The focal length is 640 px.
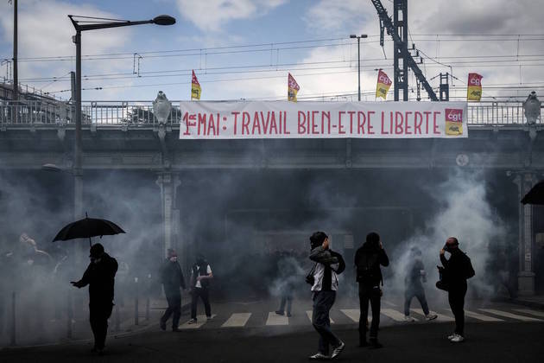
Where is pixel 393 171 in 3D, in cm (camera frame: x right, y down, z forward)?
(474, -39, 2498)

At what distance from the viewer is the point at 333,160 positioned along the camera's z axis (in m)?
23.9

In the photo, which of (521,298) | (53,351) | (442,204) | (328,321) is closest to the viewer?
(328,321)

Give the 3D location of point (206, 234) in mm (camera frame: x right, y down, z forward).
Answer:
(-2682, 2185, 26312)

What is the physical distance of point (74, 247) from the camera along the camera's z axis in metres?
14.3

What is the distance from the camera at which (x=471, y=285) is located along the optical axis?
23125 mm

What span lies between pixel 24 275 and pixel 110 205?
28.1 feet

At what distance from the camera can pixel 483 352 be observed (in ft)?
28.7

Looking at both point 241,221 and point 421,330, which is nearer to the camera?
point 421,330

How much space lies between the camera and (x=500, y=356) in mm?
8414

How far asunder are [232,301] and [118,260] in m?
4.52

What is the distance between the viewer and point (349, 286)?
25.1 metres

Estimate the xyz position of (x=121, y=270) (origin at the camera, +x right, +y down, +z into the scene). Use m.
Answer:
(-4.60, 2.70, 19.52)

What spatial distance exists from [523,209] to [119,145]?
1488cm

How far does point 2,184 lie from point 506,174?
18.8m

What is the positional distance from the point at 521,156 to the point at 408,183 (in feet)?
15.2

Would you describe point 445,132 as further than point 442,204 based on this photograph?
No

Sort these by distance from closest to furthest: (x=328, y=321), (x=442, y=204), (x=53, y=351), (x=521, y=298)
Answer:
(x=328, y=321) → (x=53, y=351) → (x=521, y=298) → (x=442, y=204)

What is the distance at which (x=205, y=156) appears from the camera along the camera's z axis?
23672 millimetres

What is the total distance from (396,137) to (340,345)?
46.4 ft

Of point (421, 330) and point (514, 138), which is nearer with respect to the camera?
point (421, 330)

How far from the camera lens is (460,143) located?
23.4 m

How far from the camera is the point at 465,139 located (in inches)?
910
